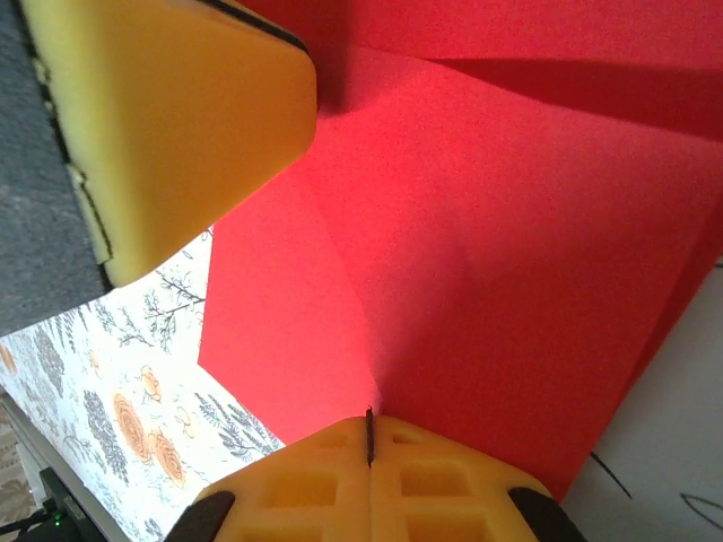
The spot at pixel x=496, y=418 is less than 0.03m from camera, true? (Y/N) N
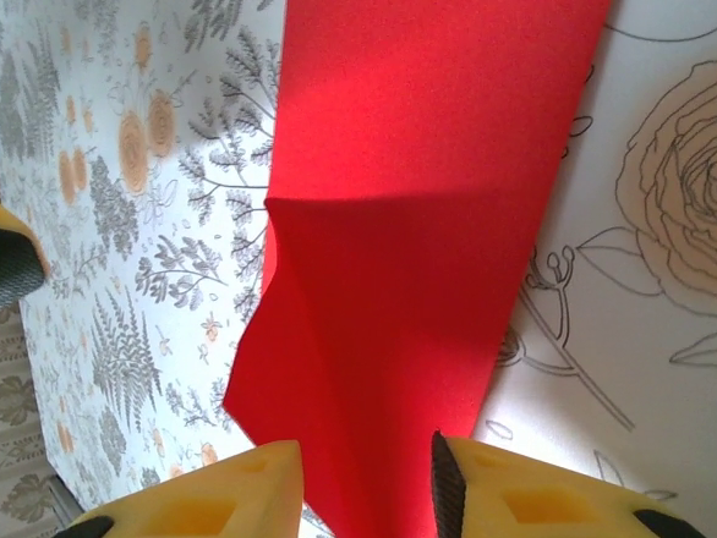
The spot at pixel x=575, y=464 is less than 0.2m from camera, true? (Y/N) Y
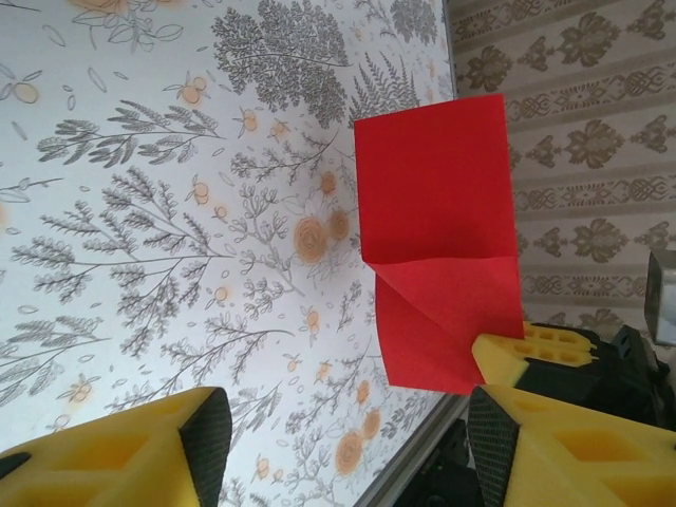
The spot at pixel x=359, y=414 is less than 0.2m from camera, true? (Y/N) N
